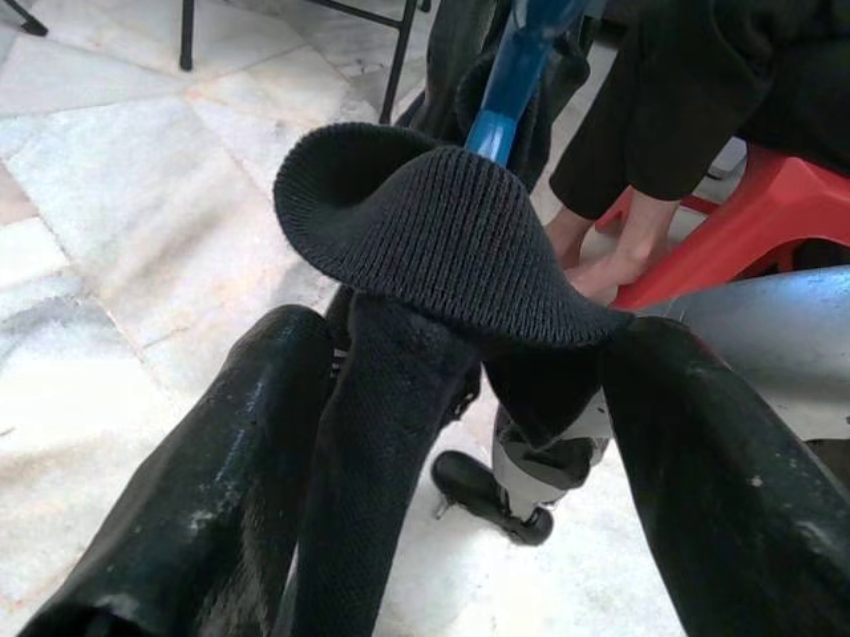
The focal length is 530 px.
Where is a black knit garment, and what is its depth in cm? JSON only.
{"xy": [426, 226], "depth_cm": 8.8}
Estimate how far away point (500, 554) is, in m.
0.718
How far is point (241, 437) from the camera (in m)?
0.061
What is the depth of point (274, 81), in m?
1.051
